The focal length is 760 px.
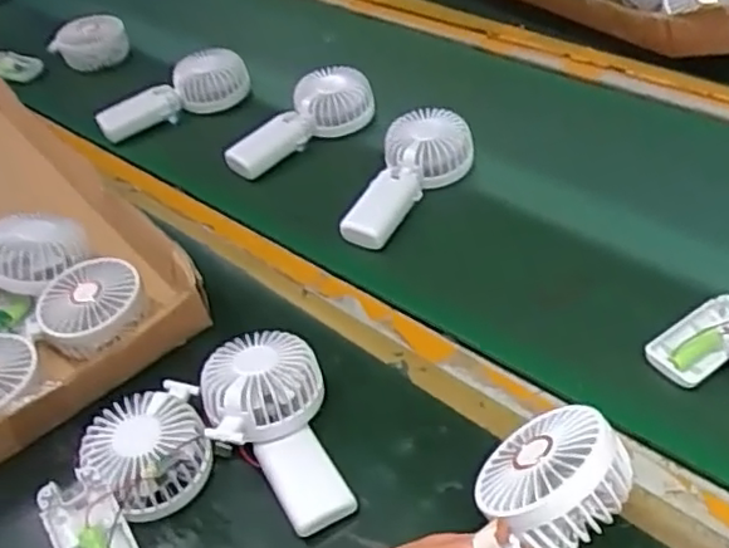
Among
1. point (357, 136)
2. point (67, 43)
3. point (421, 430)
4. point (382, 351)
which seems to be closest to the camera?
point (421, 430)

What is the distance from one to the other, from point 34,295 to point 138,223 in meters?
0.11

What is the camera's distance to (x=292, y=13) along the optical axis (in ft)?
3.69

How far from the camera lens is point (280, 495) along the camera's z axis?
52.3 cm

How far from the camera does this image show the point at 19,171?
37.92 inches

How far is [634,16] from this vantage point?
91.2 cm

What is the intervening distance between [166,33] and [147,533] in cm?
82.3

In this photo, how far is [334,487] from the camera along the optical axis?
524mm

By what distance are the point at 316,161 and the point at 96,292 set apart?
12.15 inches

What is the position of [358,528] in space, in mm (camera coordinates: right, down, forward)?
(-4, 173, 517)

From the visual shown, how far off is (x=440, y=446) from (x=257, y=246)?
0.29 meters

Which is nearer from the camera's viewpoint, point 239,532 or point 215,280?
point 239,532

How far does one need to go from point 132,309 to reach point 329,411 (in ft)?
0.68

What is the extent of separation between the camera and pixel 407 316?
2.114 ft

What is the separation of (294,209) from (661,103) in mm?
429

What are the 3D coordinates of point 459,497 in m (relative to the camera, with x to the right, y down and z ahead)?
(0.064, 0.151, 0.518)

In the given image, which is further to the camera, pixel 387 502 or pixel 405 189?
pixel 405 189

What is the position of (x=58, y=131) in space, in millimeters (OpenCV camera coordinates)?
(-373, -174, 930)

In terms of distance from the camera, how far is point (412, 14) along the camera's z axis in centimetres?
107.8

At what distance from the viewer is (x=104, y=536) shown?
1.649 feet

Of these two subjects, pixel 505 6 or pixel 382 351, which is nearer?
pixel 382 351

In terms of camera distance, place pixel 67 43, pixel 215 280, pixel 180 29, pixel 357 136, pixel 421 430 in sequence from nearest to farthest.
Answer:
pixel 421 430, pixel 215 280, pixel 357 136, pixel 67 43, pixel 180 29

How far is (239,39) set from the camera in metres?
1.11
